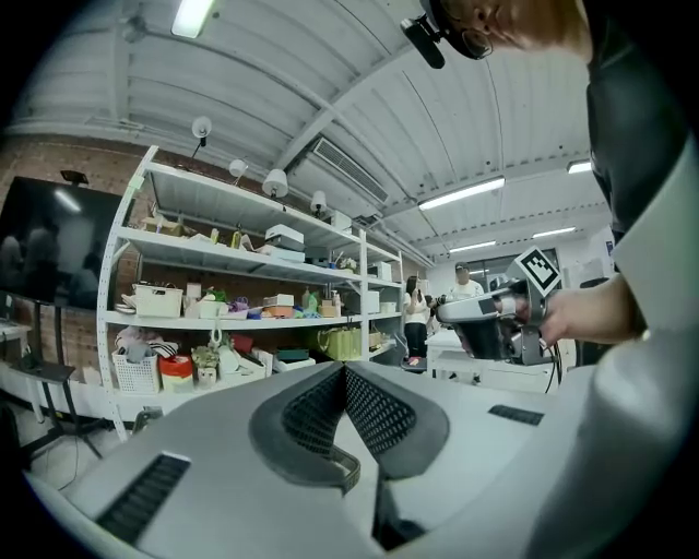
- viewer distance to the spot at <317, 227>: 1.41 m
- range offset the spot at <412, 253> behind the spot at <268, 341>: 2.57 m
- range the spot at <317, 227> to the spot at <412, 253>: 3.33 m
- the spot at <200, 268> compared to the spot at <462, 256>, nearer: the spot at <200, 268>
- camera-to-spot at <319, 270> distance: 1.31 m
